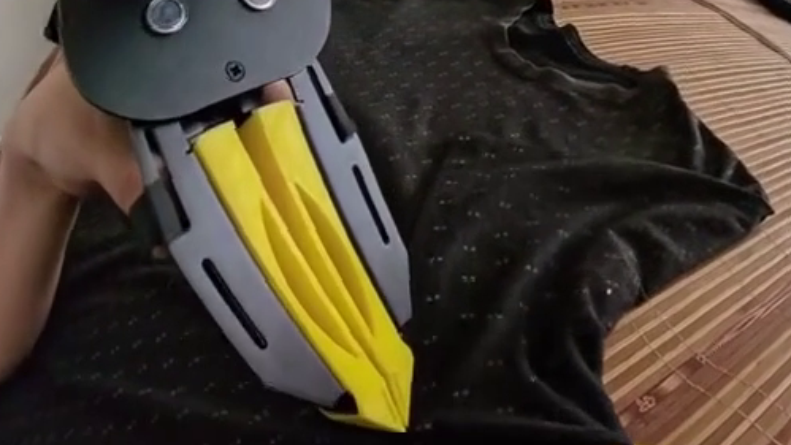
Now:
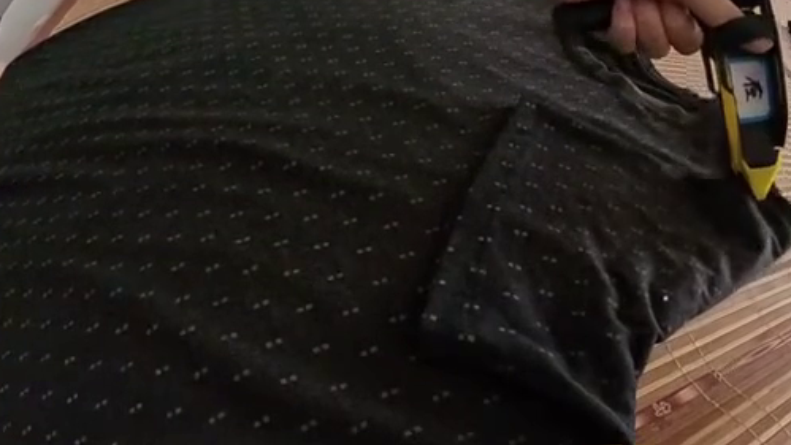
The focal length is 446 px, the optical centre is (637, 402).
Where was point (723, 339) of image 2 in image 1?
[703, 318]
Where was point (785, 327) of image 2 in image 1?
[768, 293]
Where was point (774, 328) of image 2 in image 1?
[756, 297]
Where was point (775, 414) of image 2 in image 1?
[765, 388]
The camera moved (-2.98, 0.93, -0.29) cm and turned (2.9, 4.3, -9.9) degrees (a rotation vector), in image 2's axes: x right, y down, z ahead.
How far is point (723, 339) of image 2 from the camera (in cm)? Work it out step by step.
In image 1: (703, 318)
Lens distortion: small
Corrected for the turn = (703, 318) rotated by (-2.9, -4.3, 9.9) degrees = (680, 351)
Parallax in x = 680 − 723 = -43 px
Pixels from centre = 680 − 637 = 43 px
Depth = (focal length × move right − pixels from centre × move ahead) ÷ parallax = (446 × (-2.98) − 43 × (-0.29)) ÷ (-43) = (-1329.08 − (-12.47)) ÷ (-43) = -1316.61 ÷ (-43) = 30.6 cm
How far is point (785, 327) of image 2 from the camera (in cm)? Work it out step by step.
In image 1: (768, 293)
Lens distortion: small
Corrected for the turn = (768, 293) rotated by (-2.9, -4.3, 9.9) degrees = (746, 339)
Parallax in x = 746 − 785 = -39 px
Pixels from centre = 746 − 637 = 109 px
Depth = (focal length × move right − pixels from centre × move ahead) ÷ parallax = (446 × (-2.98) − 109 × (-0.29)) ÷ (-39) = (-1329.08 − (-31.61)) ÷ (-39) = -1297.47 ÷ (-39) = 33.3 cm
